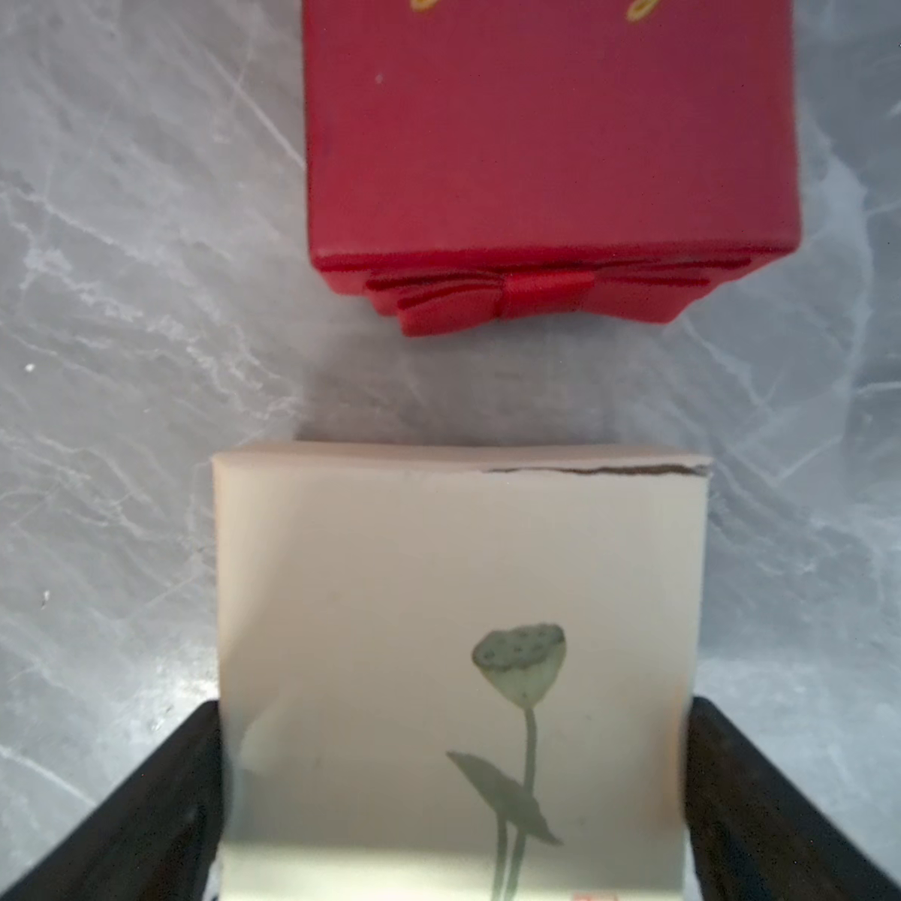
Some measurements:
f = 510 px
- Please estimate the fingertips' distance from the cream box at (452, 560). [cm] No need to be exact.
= 3
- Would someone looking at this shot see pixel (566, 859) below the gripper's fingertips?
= yes
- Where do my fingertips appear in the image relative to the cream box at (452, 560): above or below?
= below
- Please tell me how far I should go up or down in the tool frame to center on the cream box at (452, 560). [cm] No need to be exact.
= up: 3
